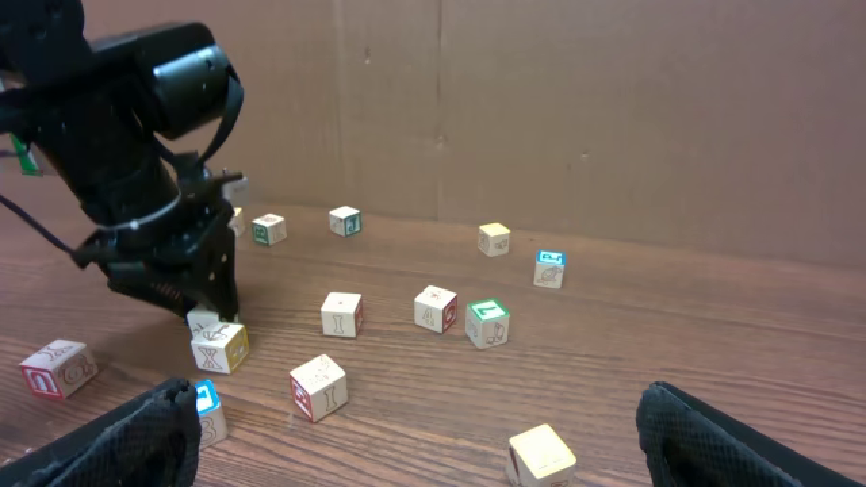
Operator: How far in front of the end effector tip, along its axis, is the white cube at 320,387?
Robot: 0.164 m.
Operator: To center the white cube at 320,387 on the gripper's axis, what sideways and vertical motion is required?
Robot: Left 0.078 m and down 0.149 m.
